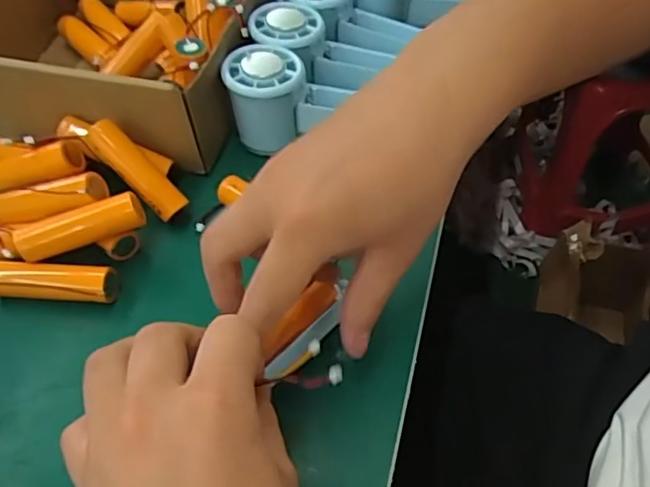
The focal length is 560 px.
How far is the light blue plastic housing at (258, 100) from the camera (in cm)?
41.2
